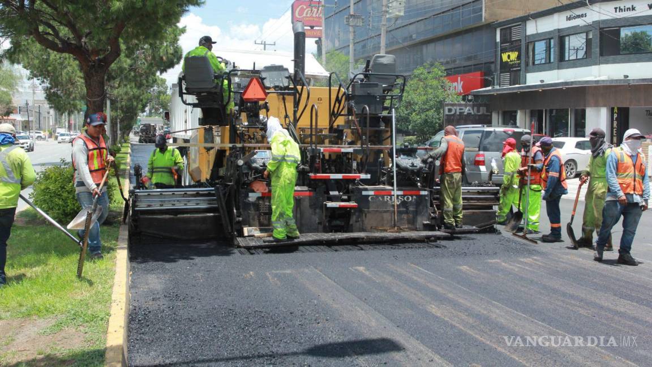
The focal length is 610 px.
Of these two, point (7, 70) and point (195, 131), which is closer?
point (195, 131)

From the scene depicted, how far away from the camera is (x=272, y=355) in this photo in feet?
14.5

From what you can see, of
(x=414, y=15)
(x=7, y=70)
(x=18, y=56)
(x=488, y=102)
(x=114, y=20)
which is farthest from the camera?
(x=7, y=70)

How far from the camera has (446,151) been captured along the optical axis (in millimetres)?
9141

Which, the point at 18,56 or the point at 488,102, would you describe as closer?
the point at 18,56

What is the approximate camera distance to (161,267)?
7008 millimetres

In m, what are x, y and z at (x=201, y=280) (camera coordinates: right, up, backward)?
(-1.33, -1.03, -6.46)

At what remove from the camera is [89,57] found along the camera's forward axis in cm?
999

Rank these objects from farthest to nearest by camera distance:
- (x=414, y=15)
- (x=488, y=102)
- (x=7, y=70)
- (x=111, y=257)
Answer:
(x=7, y=70) → (x=414, y=15) → (x=488, y=102) → (x=111, y=257)

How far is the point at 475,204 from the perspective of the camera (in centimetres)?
977

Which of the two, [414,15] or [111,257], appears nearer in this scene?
[111,257]

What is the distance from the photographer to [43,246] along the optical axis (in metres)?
7.46

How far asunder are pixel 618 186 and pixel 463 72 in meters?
31.0

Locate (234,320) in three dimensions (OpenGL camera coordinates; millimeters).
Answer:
(-780, -1167, -5180)

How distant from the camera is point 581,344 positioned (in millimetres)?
4738

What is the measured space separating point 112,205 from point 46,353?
7091mm

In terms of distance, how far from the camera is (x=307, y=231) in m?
8.49

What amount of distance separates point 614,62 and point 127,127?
33.1 m

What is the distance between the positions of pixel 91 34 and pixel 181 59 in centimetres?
1764

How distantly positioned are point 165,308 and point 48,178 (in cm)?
472

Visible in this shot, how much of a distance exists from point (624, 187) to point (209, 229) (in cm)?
539

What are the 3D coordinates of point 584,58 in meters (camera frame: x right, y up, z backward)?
(11.88, 5.75, -27.84)

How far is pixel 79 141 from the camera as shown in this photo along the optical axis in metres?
6.92
